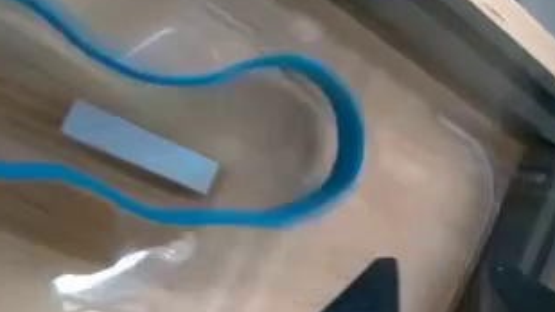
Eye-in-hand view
Is the point at column 485, row 147 nearer to the camera than the point at column 67, row 273, or the other way round? Answer in a sentence.
The point at column 67, row 273 sits closer.
Camera-wise, the point at column 509, row 162 or the point at column 189, row 203, which is closer? Answer in a sentence.
The point at column 189, row 203 sits closer.
Camera distance of the point at column 72, row 60 in inches? No need to be exact. Tell me briefly.
Close to 6 inches.
how far away is the point at column 11, row 52 from the camera in this shot
I need it in inches. No need to be exact. Tell me briefly.
Depth: 6 inches.
What distance separates the point at column 67, row 273 from the point at column 72, row 60 in inches? No need to be exact. Answer in a sentence.
It comes to 2 inches.
How far does the point at column 45, row 43 lie from the point of view of this shot in inches? No need to be exact. Answer in a sentence.
Its depth is about 6 inches.
